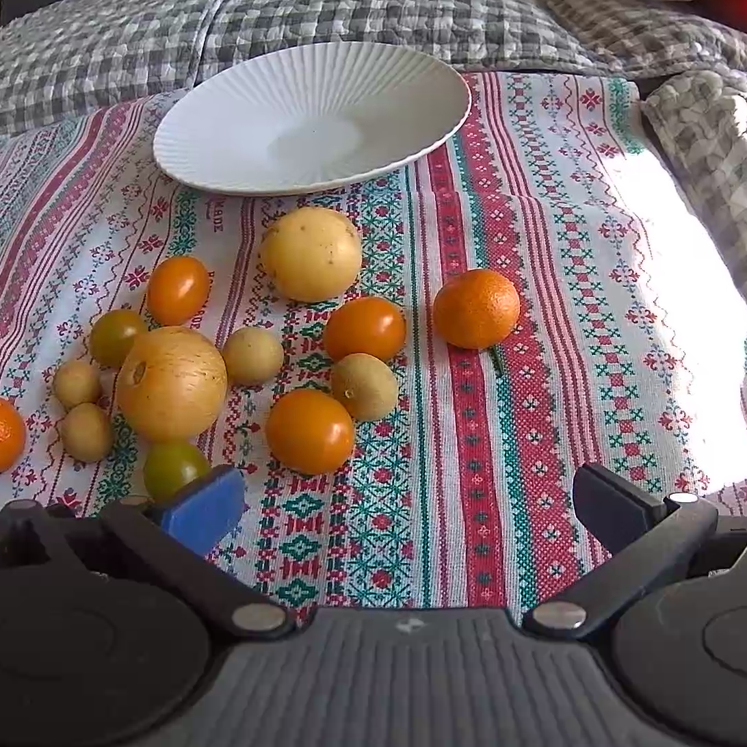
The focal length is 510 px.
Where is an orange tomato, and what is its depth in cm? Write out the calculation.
Location: (368, 325)
Opposite edges: (324, 329), (405, 328)
Apparent size = √((405 - 324)² + (329 - 328)²) = 81 px
True size ≈ 3.6 cm
Depth = focal length × true size / apparent size = 510 × 3.6 / 81 = 22.7 cm
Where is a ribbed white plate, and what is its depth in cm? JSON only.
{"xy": [326, 115], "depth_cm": 34.9}
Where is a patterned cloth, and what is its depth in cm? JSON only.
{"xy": [18, 241], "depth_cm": 28.8}
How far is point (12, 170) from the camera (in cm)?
36.2
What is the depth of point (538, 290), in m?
0.255
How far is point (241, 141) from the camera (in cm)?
32.6
